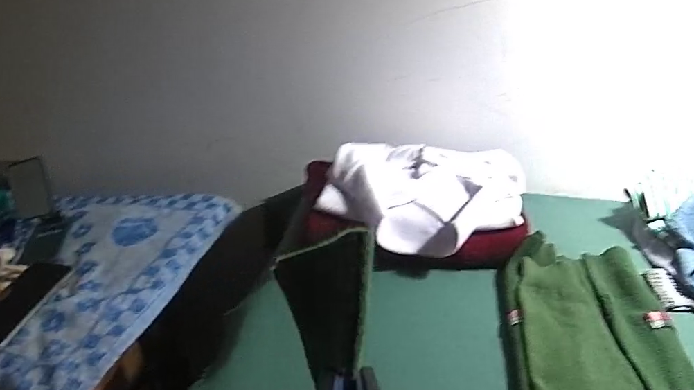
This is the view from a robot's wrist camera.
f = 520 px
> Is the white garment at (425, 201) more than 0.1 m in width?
yes
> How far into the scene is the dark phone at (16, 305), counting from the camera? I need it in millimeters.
I'd say 533 mm.
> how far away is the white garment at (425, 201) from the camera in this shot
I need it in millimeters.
Estimated at 600 mm.
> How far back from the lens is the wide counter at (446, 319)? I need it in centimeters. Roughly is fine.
Approximately 52 cm.
